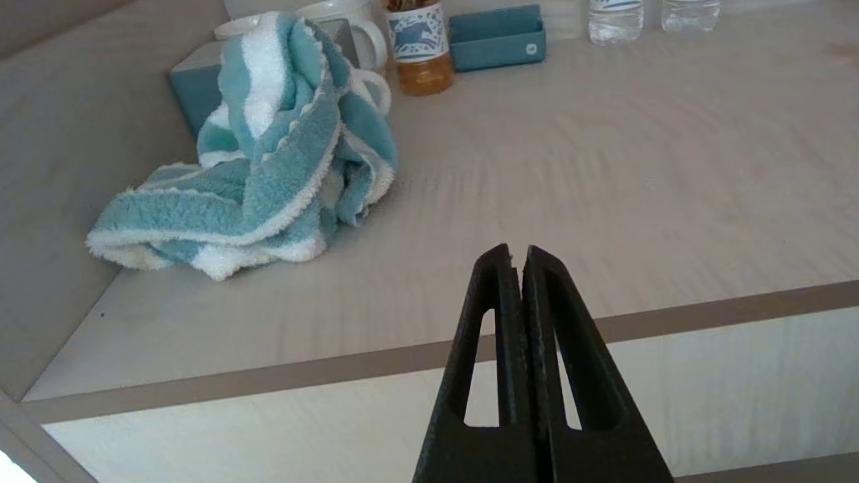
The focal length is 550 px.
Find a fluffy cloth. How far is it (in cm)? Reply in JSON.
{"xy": [289, 176], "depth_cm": 33.3}
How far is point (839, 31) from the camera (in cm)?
60.2
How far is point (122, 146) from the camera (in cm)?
42.7
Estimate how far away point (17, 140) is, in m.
0.329
